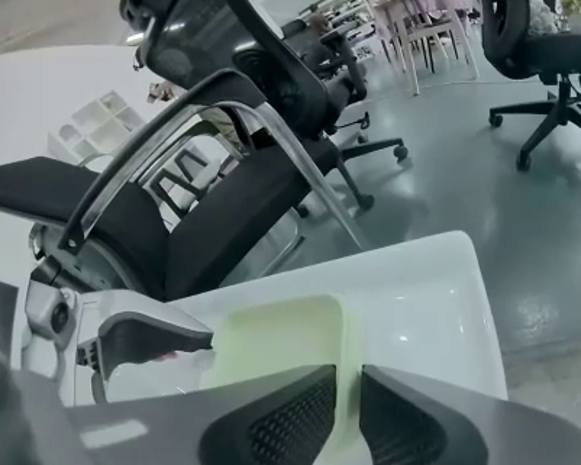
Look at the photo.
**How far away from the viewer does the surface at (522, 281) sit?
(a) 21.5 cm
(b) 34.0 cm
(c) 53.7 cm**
(b) 34.0 cm

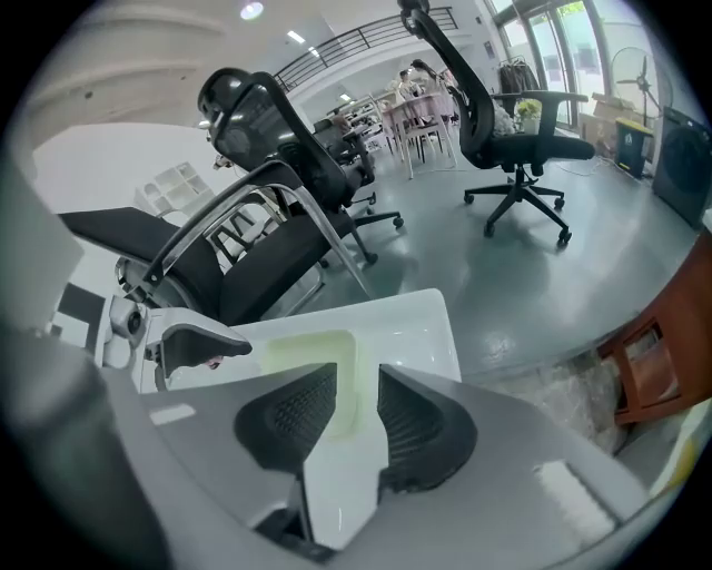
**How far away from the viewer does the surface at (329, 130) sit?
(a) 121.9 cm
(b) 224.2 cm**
(b) 224.2 cm

